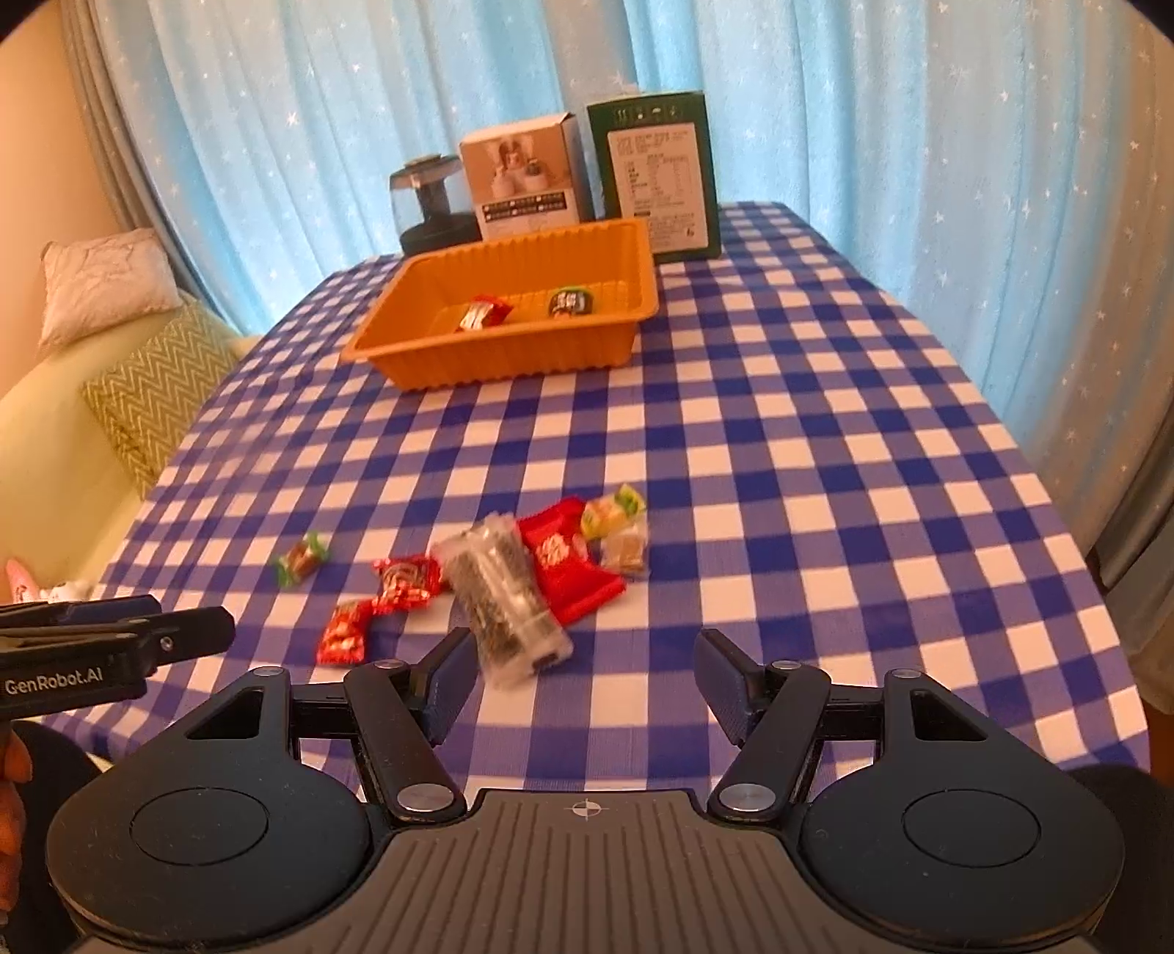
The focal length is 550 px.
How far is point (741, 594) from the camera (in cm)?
28.2
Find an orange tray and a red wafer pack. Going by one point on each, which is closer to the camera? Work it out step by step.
Orange tray: pixel (507, 360), depth ≈ 44.8 cm
Red wafer pack: pixel (569, 569), depth ≈ 28.6 cm
Depths: 28.6 < 44.8
Closer: red wafer pack
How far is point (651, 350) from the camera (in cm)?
46.7
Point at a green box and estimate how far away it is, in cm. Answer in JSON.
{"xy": [657, 173], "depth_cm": 51.6}
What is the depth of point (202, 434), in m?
0.526
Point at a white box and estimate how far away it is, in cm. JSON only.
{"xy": [525, 177], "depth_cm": 59.5}
